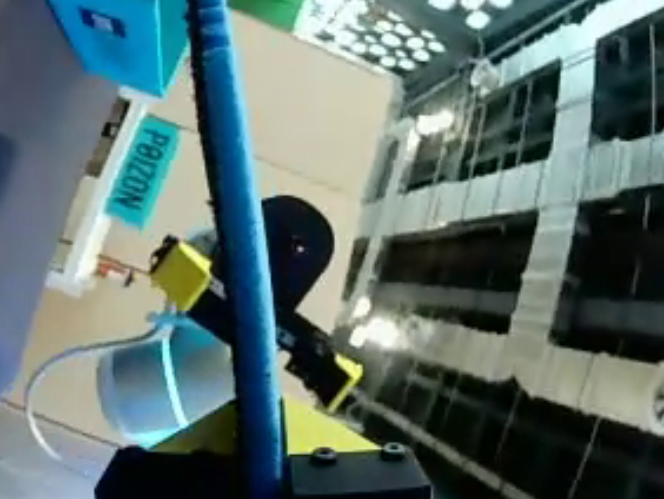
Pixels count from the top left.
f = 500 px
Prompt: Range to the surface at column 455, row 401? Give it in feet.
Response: 18.9

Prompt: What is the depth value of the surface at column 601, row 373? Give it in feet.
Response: 13.8

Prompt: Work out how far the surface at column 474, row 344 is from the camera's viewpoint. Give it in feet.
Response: 18.7

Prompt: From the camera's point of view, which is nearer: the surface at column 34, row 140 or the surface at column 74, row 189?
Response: surface at column 34, row 140

